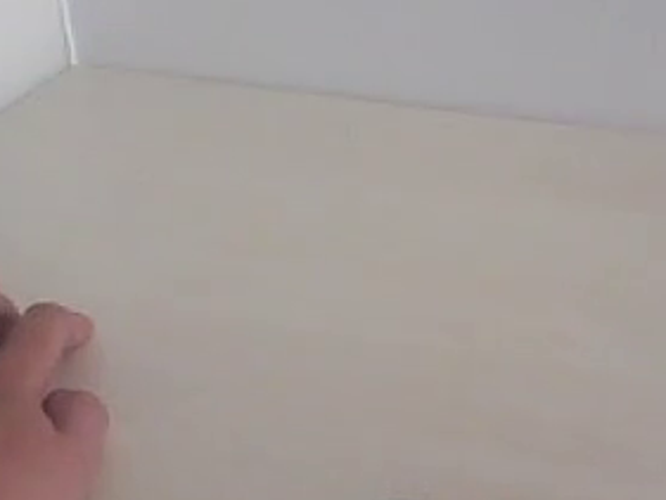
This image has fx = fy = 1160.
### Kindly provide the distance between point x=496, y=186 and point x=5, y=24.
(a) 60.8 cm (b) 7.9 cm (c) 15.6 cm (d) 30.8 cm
d

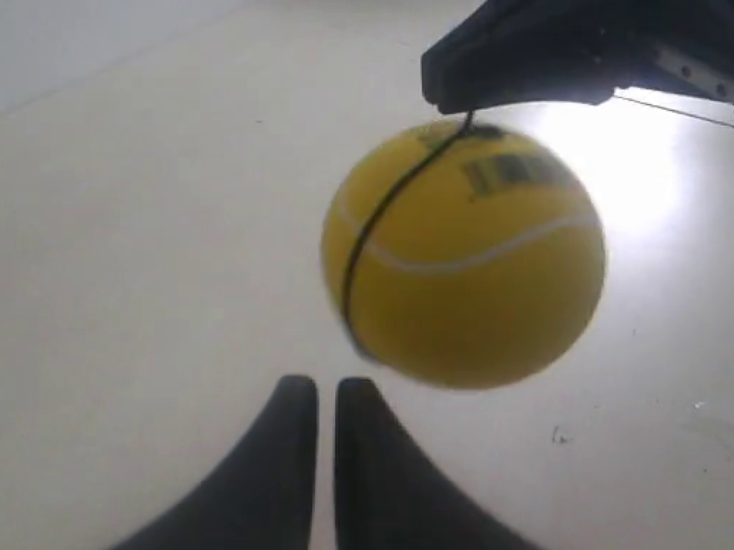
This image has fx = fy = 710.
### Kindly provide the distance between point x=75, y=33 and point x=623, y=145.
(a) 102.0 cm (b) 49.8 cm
b

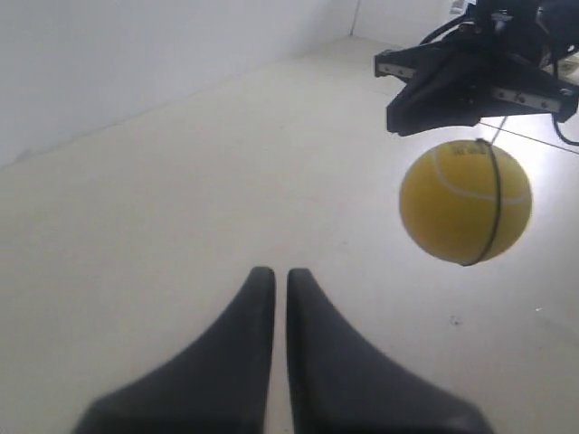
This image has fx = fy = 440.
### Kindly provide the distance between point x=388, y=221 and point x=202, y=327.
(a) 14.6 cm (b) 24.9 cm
b

